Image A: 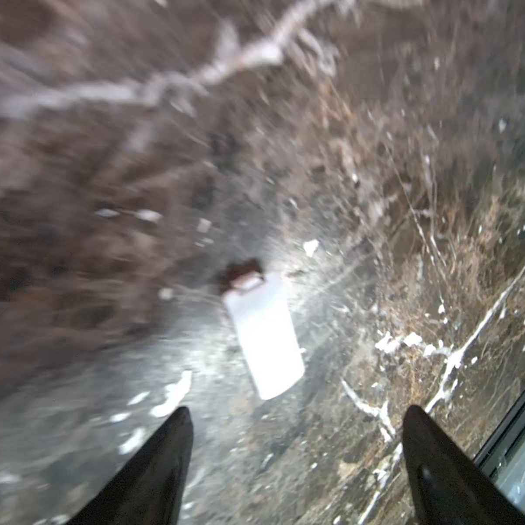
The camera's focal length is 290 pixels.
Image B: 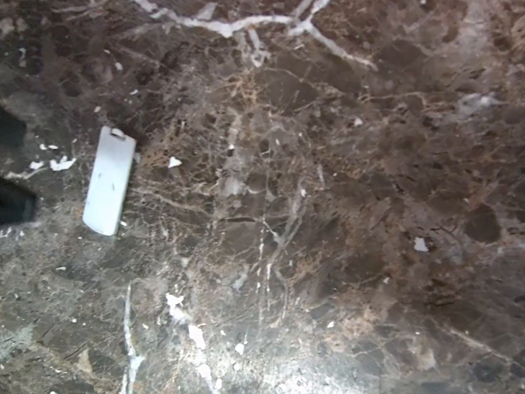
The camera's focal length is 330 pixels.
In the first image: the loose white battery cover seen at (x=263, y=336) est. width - 2.5 cm
